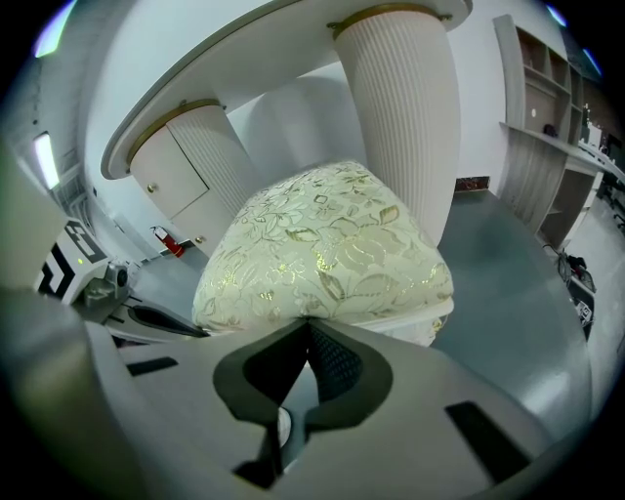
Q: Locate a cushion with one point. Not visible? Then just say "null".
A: (x=327, y=245)
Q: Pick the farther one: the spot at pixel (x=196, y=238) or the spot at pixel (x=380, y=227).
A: spot at pixel (x=196, y=238)
